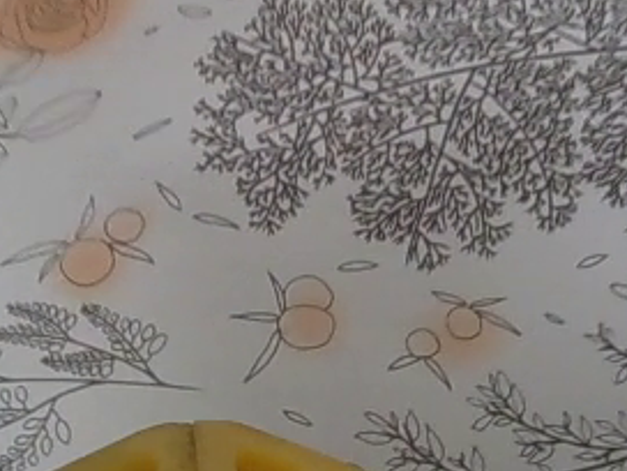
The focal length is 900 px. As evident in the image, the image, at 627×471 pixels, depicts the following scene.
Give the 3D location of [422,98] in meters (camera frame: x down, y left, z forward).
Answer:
(-0.030, -0.024, 0.200)

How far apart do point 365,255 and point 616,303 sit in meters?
0.048

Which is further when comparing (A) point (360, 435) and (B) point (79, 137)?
(B) point (79, 137)

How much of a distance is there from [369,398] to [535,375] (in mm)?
31

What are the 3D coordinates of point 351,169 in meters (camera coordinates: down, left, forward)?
(-0.014, -0.008, 0.195)

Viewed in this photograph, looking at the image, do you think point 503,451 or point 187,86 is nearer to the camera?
point 503,451

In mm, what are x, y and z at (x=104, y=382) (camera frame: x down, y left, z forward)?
(29, 42, 180)

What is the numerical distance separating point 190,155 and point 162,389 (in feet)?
0.165

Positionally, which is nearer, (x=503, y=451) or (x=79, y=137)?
(x=503, y=451)

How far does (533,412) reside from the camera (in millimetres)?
178

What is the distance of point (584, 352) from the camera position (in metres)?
0.182

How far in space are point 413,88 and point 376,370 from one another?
0.062m

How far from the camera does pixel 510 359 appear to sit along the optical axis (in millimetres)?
182

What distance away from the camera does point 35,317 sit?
184 millimetres

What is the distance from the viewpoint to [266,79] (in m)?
0.202

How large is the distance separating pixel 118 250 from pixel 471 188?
7.5 centimetres

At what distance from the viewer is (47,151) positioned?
19.7 centimetres

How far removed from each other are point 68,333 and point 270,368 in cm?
4.2

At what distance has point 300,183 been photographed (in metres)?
0.194

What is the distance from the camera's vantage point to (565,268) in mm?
187

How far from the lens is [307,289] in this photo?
0.611 feet
